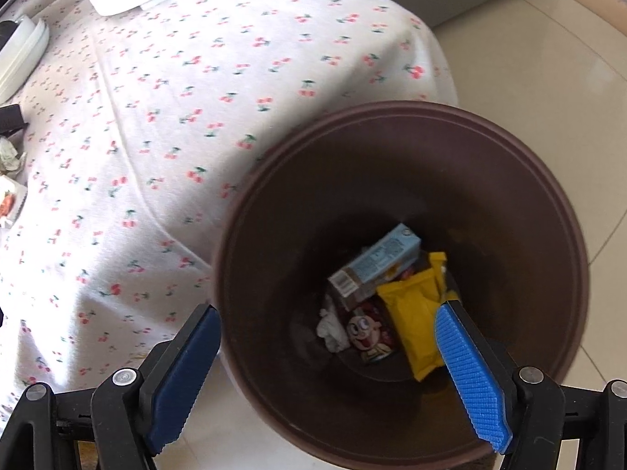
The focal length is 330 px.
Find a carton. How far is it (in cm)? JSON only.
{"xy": [376, 266], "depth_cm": 39.0}
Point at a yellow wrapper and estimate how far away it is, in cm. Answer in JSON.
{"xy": [415, 308], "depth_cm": 37.4}
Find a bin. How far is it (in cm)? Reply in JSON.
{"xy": [284, 225], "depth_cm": 28.6}
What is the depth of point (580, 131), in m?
0.484
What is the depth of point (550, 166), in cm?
46.9
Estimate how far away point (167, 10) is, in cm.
33.3
